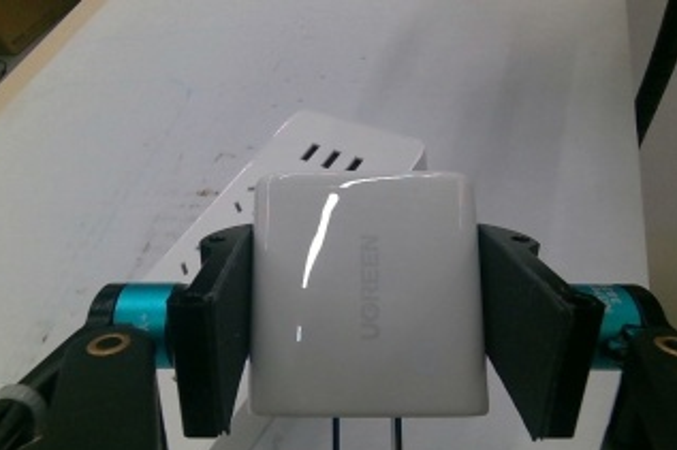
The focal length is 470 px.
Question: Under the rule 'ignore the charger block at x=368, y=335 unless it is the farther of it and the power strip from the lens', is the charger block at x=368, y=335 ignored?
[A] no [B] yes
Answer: B

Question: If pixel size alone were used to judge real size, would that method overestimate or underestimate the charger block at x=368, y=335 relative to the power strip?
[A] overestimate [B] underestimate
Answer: A

